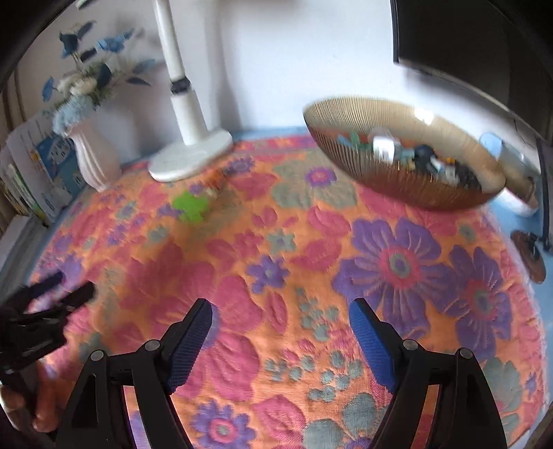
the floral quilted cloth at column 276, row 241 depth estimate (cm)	18.5
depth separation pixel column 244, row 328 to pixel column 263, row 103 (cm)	22.0
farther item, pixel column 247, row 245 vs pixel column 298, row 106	pixel column 298, row 106
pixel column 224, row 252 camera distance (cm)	18.3
